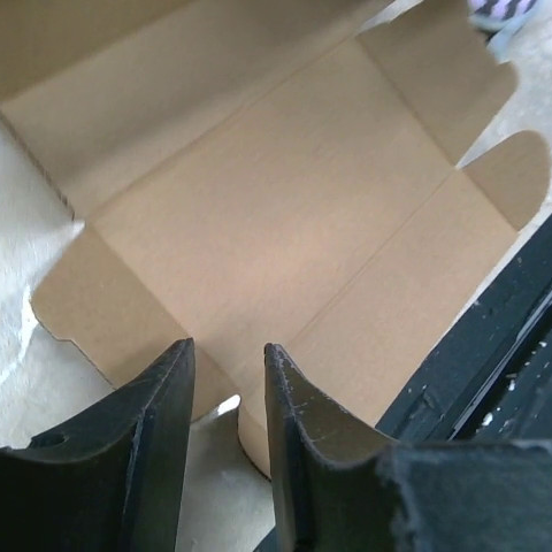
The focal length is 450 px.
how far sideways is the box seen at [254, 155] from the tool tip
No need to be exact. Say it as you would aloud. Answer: One centimetre right.
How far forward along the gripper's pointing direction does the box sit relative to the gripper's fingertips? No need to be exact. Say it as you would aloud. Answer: Nine centimetres.
